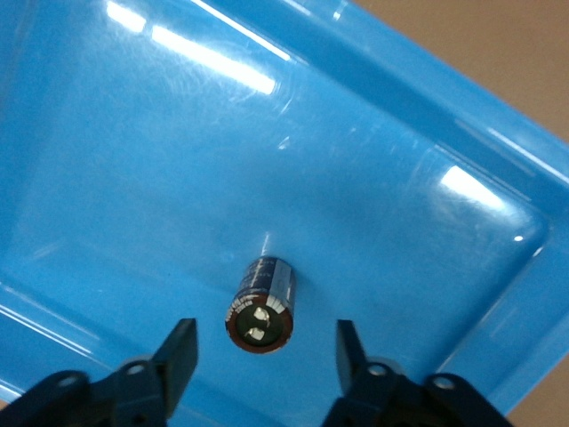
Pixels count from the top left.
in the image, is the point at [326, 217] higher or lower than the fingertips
The point at [326, 217] is higher in the image.
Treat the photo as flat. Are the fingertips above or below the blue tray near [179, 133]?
In the photo, the fingertips are below the blue tray near [179, 133].
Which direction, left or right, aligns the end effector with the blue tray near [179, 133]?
Left, as far as I can tell.
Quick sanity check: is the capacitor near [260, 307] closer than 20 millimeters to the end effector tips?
No.
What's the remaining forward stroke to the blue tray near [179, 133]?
Around 19 millimeters forward.
